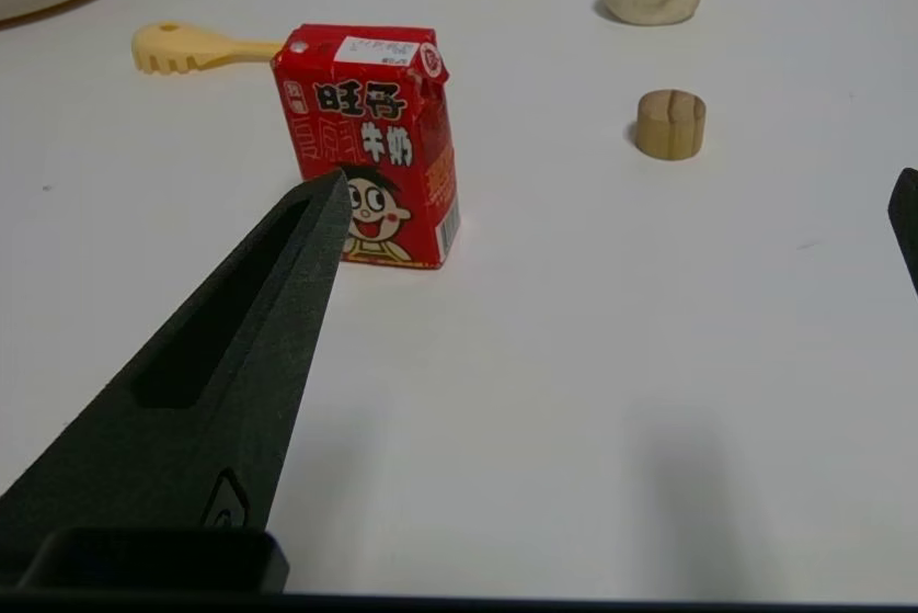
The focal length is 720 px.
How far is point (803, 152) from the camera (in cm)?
34.5
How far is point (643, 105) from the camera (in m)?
0.334
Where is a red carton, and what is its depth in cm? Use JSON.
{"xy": [358, 74], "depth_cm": 22.6}
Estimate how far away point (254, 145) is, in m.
0.349
